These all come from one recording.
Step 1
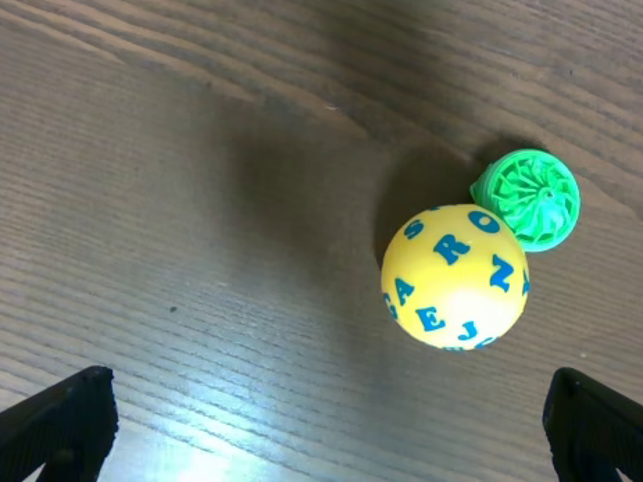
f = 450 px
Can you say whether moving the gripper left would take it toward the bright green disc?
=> no
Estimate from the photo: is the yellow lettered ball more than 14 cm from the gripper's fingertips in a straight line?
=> no
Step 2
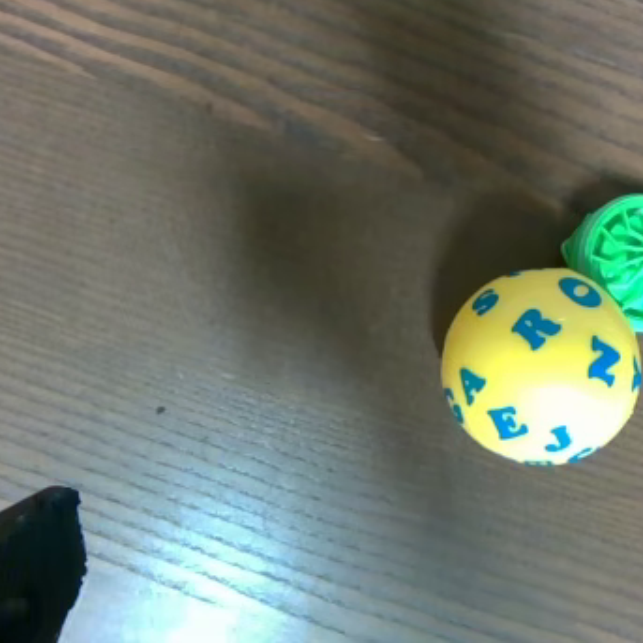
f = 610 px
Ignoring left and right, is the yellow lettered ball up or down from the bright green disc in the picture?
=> down
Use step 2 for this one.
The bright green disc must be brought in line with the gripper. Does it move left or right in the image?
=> left
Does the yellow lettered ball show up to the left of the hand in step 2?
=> no
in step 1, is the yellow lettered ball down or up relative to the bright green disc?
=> down
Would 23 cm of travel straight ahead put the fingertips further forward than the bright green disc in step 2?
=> yes
